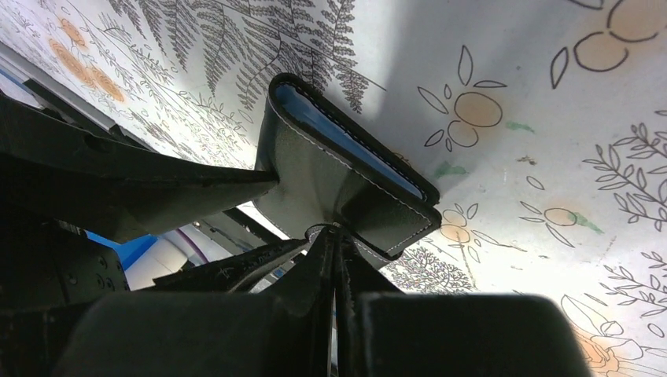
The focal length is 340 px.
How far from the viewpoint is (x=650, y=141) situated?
7.4 centimetres

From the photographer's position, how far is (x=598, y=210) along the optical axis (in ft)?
0.30

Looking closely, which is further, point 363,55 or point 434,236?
point 434,236

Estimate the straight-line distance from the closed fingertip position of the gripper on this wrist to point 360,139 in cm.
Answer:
4.7

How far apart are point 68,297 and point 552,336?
0.13 m

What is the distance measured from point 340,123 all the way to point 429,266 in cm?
9.0

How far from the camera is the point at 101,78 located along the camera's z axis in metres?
0.24

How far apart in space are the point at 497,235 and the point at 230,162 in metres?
0.16

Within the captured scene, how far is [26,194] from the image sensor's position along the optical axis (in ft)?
0.31

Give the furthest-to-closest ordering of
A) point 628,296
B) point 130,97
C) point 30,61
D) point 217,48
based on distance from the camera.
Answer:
1. point 30,61
2. point 130,97
3. point 217,48
4. point 628,296

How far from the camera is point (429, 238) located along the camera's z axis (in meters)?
0.15

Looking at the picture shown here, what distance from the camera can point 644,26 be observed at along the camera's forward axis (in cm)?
6.1

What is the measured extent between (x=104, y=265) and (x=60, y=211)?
0.125ft

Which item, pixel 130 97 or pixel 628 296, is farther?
pixel 130 97

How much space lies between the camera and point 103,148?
110mm

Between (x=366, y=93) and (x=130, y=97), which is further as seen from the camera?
(x=130, y=97)

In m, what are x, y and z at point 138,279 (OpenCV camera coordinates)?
(-0.399, 0.175, 0.680)

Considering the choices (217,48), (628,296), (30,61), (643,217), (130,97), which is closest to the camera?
(643,217)

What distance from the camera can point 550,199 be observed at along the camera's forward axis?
10.0 cm

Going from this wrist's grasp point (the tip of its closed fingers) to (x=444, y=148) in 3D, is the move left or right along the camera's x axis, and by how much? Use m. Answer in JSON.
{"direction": "right", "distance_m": 0.035}

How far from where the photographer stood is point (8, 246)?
0.09 meters

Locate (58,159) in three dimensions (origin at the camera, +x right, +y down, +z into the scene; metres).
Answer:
(-0.077, -0.009, 0.093)

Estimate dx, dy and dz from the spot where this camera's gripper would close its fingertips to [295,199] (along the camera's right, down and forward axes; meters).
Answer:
(-0.019, -0.015, 0.014)

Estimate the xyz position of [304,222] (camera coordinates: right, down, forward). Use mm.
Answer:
(-16, 16, 175)

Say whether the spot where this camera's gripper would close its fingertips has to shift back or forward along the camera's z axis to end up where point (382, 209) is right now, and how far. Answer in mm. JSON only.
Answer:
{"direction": "back", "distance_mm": 21}

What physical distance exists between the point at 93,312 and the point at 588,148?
0.10 meters
